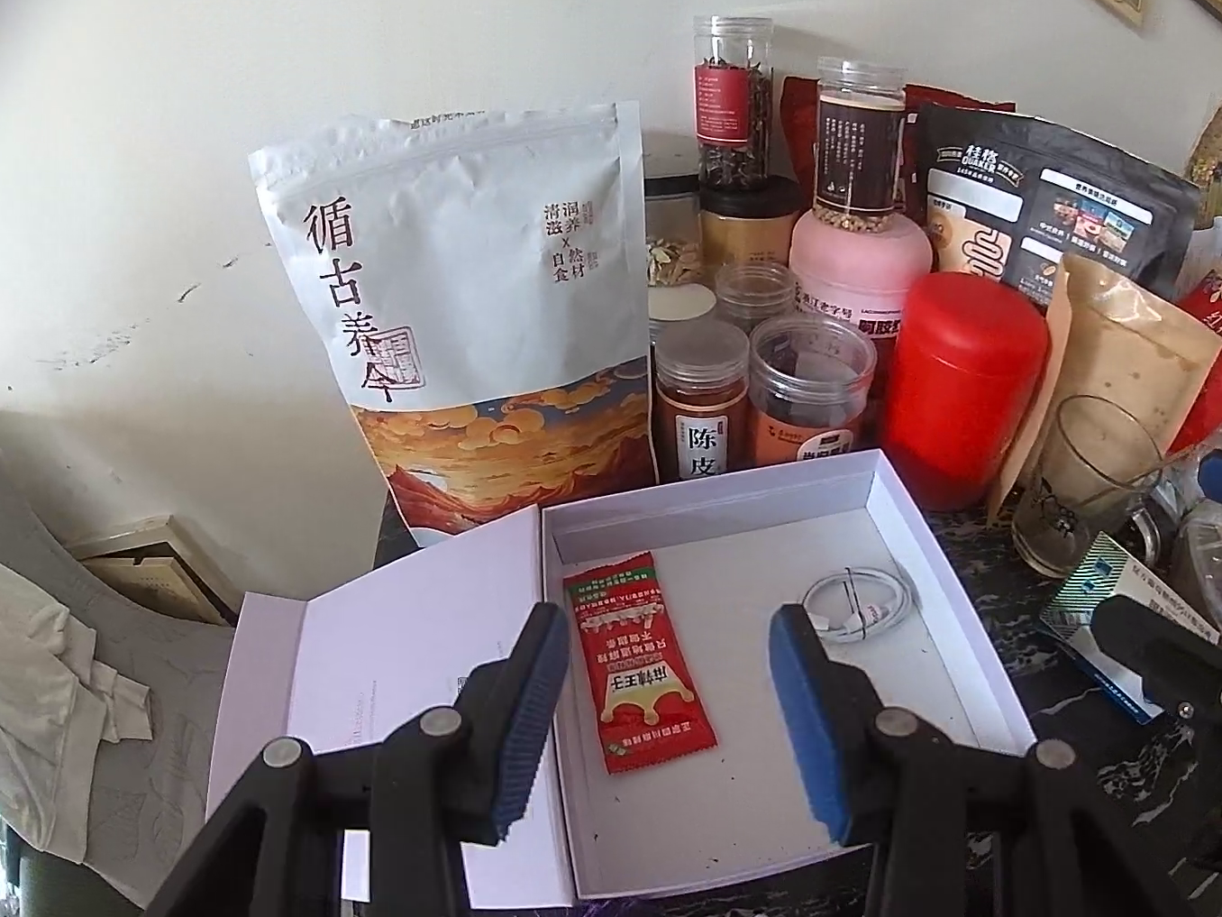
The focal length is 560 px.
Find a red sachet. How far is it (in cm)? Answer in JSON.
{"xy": [642, 660], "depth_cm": 30.2}
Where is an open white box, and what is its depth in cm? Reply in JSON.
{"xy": [751, 606], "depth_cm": 33.4}
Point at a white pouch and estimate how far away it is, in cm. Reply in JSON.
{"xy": [462, 299], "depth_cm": 25.1}
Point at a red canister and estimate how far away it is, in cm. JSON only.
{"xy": [967, 380], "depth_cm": 30.0}
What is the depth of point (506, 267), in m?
0.246
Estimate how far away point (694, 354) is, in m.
0.332
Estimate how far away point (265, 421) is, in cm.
48.6
